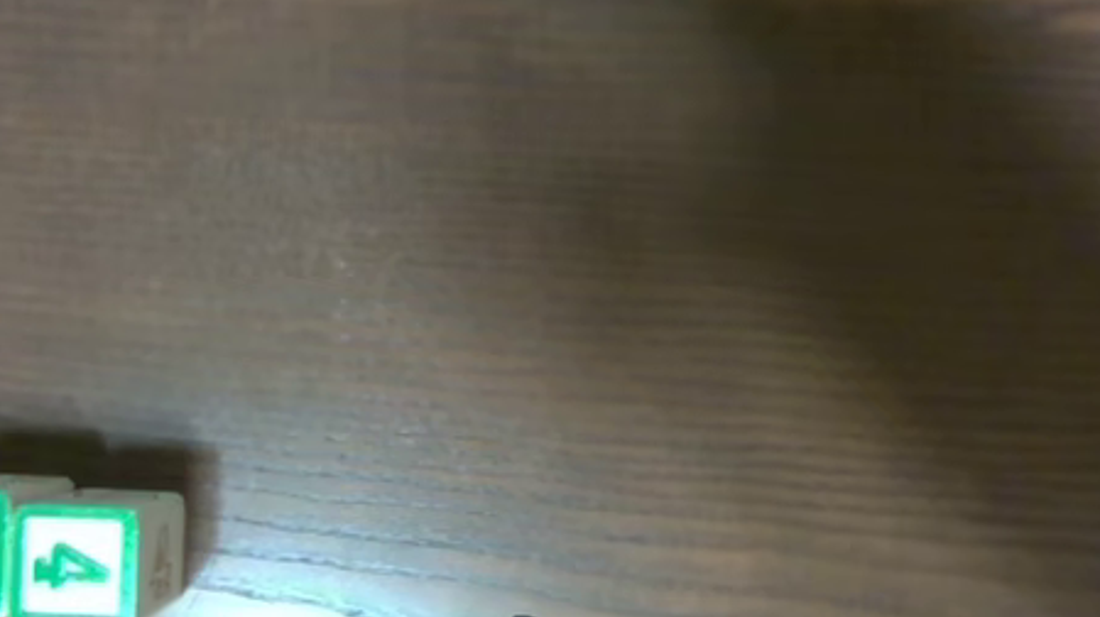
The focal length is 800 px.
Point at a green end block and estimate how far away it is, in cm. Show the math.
Pixel: (77, 539)
Opposite edges: (12, 567), (134, 570)
Apparent size = √((134 − 12)² + (570 − 567)²) = 122 px
Physical size ≈ 2.8 cm
Depth = focal length × physical size ÷ apparent size = 800 × 2.8 ÷ 122 = 18.4 cm
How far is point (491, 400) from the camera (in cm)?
21.3
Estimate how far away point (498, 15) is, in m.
0.213
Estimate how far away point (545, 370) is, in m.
0.213
